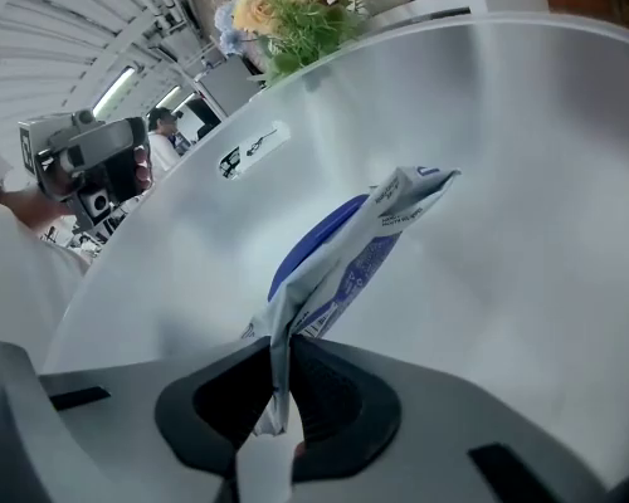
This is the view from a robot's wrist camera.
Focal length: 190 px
How far is the wipes pack at pixel <351, 253> from me, looking through this camera?
A) 228 millimetres
B) 48 millimetres
C) 105 millimetres
D) 22 millimetres
-> C
Camera-to-spot at <286, 380> range?
A) 60 millimetres
B) 99 millimetres
-> B
Camera distance of the spot at <422, 283>?
A) 219 millimetres
B) 129 millimetres
-> A
Please tell me the depth of the spot at <339, 243> as seen from the camera.
A) 39 millimetres
B) 100 millimetres
C) 62 millimetres
-> B
Can you tell how far the spot at <242, 82> is from the camera?
A) 2575 millimetres
B) 880 millimetres
C) 1506 millimetres
-> C
